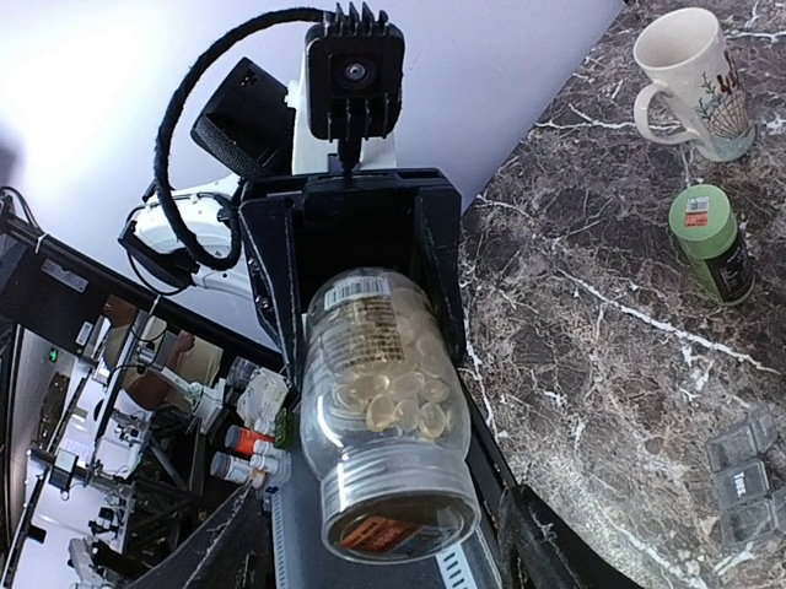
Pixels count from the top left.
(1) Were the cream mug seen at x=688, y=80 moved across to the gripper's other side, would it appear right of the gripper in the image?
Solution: No.
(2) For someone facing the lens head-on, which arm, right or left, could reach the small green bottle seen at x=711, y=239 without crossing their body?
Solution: Left.
